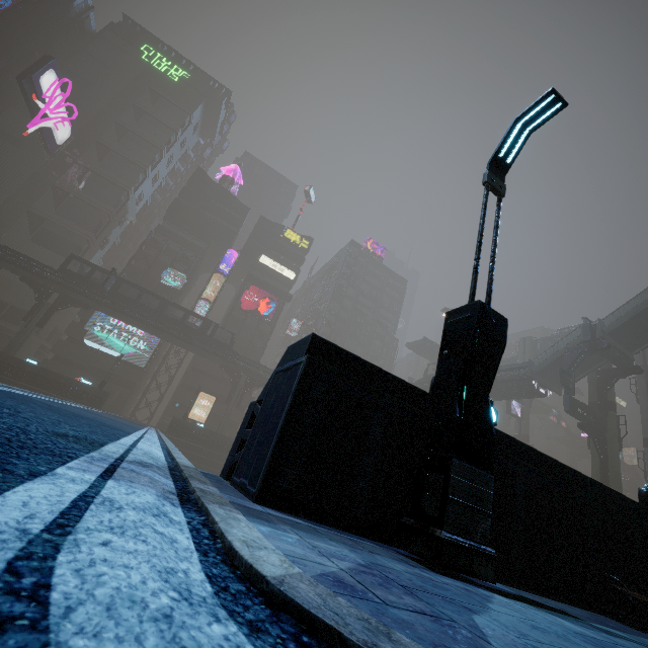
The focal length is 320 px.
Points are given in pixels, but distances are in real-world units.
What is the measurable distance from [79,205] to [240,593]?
71.9 metres

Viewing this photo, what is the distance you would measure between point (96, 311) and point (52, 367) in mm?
9283

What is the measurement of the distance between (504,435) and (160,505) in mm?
5252

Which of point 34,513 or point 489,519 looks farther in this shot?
point 489,519

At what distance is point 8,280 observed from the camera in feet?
157

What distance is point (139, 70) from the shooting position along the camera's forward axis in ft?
219

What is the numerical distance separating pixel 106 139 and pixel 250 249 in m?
32.9

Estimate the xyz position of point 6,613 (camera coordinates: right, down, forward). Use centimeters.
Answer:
(-56, 51, 57)

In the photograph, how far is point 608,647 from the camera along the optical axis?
7.52ft

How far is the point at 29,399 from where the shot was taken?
7004mm

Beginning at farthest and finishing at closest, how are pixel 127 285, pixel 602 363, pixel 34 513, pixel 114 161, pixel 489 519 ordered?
pixel 114 161 > pixel 127 285 > pixel 602 363 > pixel 489 519 > pixel 34 513

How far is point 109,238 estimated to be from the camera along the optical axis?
2440 inches

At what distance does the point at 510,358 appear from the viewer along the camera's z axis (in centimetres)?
5872

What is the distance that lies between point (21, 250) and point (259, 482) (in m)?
66.5

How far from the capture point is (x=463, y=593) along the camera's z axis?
236cm

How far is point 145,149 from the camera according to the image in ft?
208

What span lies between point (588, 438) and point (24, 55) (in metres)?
106

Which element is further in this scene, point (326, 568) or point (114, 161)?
point (114, 161)

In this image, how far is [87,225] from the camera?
182 feet

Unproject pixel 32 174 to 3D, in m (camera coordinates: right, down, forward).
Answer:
(-47.70, -24.47, 53.09)

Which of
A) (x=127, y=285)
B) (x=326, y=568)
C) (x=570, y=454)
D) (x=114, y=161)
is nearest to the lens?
(x=326, y=568)

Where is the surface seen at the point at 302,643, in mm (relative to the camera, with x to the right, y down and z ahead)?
(-60, 878, 890)

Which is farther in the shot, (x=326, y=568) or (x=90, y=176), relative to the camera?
(x=90, y=176)
